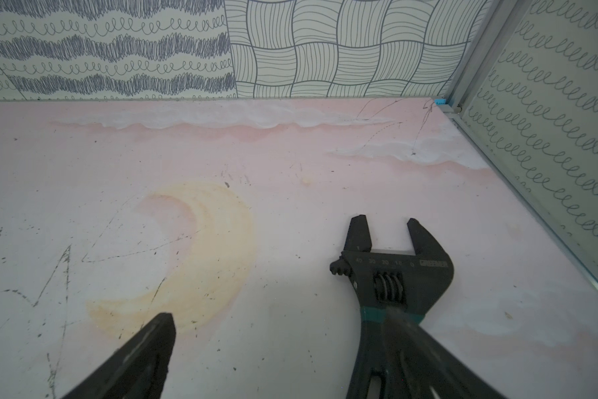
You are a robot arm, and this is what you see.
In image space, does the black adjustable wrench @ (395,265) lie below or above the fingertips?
above
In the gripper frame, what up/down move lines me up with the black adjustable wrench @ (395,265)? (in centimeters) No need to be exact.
down: 4 centimeters
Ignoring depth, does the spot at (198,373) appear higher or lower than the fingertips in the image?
lower
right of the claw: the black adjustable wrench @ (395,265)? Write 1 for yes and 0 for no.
1
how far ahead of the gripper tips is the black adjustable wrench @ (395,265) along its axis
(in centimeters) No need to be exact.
approximately 7 centimeters
